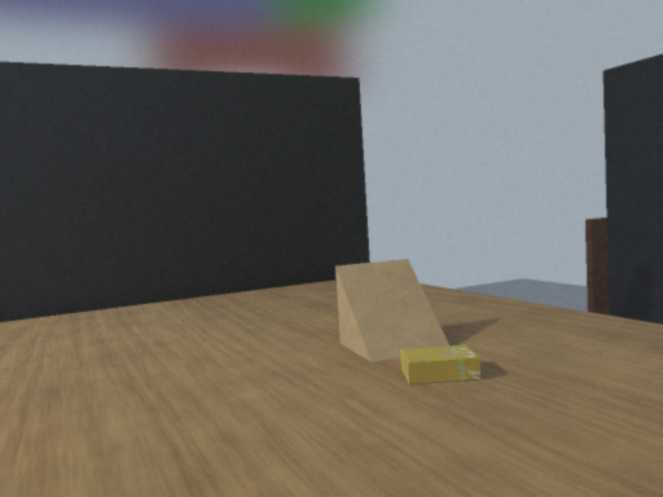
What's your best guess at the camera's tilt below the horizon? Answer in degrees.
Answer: 4
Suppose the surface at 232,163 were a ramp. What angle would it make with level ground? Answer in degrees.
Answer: 90
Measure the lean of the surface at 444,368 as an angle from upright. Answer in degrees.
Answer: 0
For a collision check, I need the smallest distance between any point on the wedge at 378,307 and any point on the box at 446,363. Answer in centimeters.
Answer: 3.7
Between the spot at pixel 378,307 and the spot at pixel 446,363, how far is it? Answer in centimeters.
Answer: 12.2
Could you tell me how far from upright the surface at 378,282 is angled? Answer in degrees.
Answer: 44
